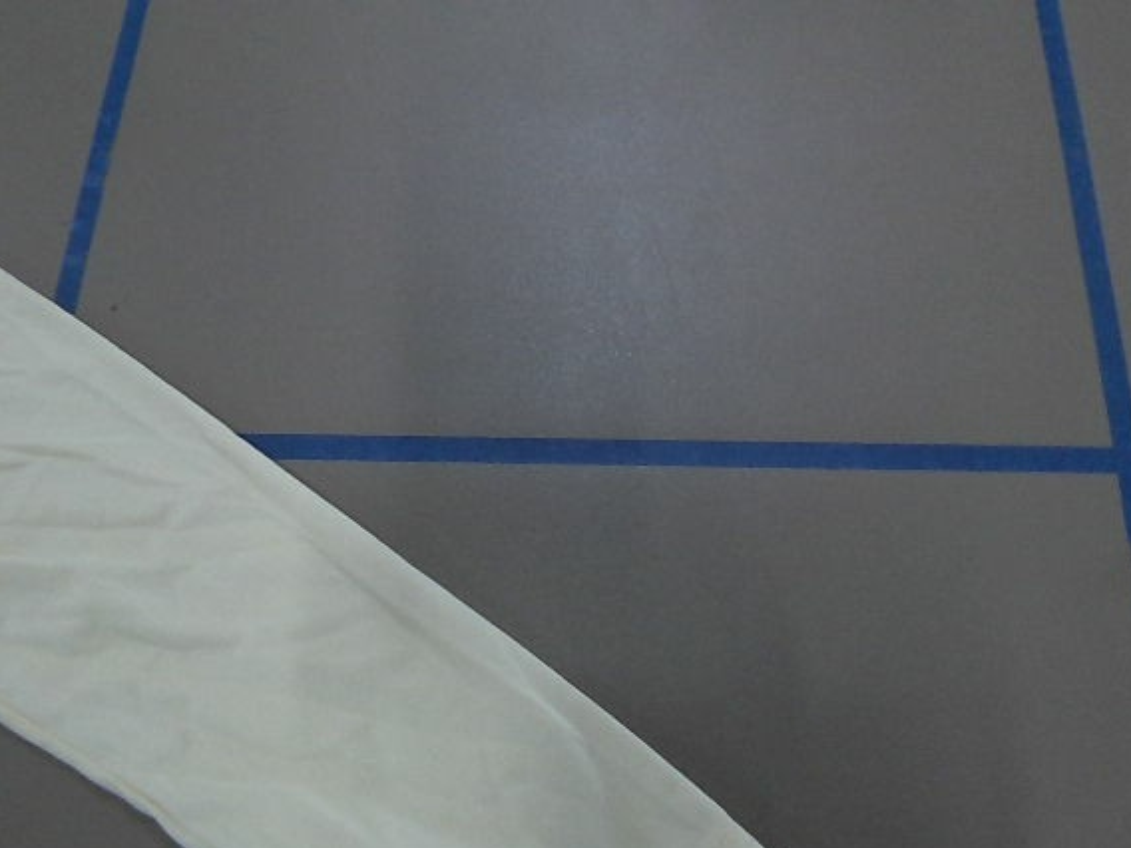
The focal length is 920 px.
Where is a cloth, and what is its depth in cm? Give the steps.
Pixel: (126, 586)
Edge pixels: (149, 815), (355, 524)
Size in pixels = √((355 - 149)² + (815 - 524)²) = 357 px
True size ≈ 11.6 cm
Depth = focal length · true size / size in pixels = 920 · 11.6 / 357 = 29.9 cm
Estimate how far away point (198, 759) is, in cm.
30.8
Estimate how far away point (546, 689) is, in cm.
30.9
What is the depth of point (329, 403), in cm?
34.7
